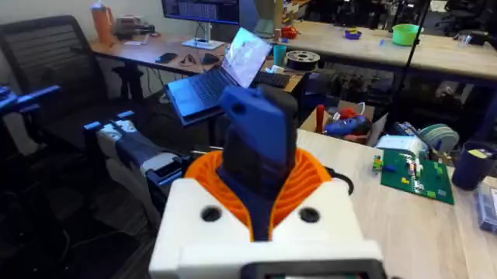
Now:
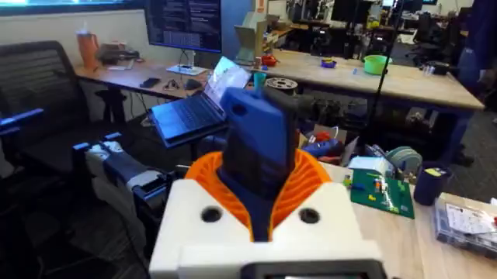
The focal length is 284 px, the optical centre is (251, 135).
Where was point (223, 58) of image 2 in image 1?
[241, 30]
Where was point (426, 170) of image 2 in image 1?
[470, 152]
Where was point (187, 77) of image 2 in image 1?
[204, 51]
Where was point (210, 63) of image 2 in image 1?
[227, 36]
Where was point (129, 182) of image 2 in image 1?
[142, 166]
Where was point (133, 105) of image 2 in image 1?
[150, 80]
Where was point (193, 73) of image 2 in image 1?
[210, 47]
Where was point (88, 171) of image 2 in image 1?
[102, 152]
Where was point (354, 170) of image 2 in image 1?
[384, 150]
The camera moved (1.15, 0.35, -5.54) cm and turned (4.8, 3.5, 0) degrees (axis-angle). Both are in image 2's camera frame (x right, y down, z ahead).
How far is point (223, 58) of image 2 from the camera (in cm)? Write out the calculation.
Match in image 1: (241, 30)
Lens distortion: small
Corrected for the turn = (241, 30) rotated by (-4.8, -3.5, 0) degrees = (224, 56)
Disparity in y = 56 - 58 = -2 px, too small to triangulate
Estimated depth ~ 133.8 cm
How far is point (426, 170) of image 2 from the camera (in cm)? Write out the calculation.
Match in image 1: (470, 152)
Lens distortion: small
Corrected for the turn = (470, 152) rotated by (-4.8, -3.5, 0) degrees = (445, 175)
Disparity in x = 445 - 426 = 19 px
Pixels from centre = 445 - 251 = 194 px
Depth = (focal length * move right - pixels from centre * move ahead) / disparity = (284 * 1.15 - 194 * (-5.54)) / 19 = (326.6 - (-1074.76)) / 19 = 1401.36 / 19 = 73.8 cm
